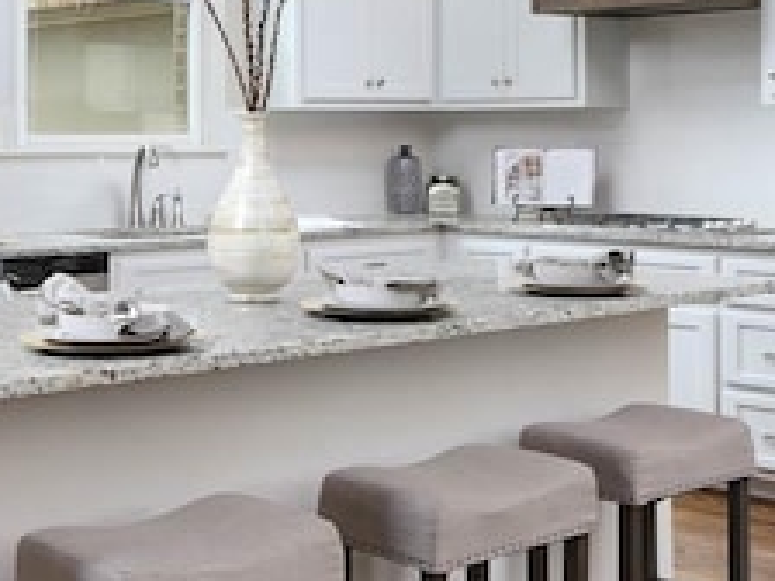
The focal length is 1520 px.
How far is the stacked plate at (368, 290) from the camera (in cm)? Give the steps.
Edge pixels: (305, 305), (447, 305)
True size ≈ 27.3 cm
Apparent size = 447 - 305 = 142 px
Distance = focal length * true size / apparent size = 1520 * 27.3 / 142 = 292.2 cm
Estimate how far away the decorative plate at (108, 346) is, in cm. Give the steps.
Edge pixels: (25, 346), (191, 346)
True size ≈ 26.8 cm
Apparent size = 191 - 25 = 166 px
Distance = focal length * true size / apparent size = 1520 * 26.8 / 166 = 245.4 cm
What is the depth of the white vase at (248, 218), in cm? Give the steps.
Edge pixels: (244, 112), (262, 302)
True size ≈ 38.2 cm
Apparent size = sqrt((262 - 244)^2 + (302 - 112)^2) = 191 px
Distance = focal length * true size / apparent size = 1520 * 38.2 / 191 = 304.0 cm
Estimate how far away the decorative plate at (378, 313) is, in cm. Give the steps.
Edge pixels: (304, 311), (454, 313)
True size ≈ 28.4 cm
Apparent size = sqrt((454 - 304)^2 + (313 - 311)^2) = 150 px
Distance = focal length * true size / apparent size = 1520 * 28.4 / 150 = 287.8 cm
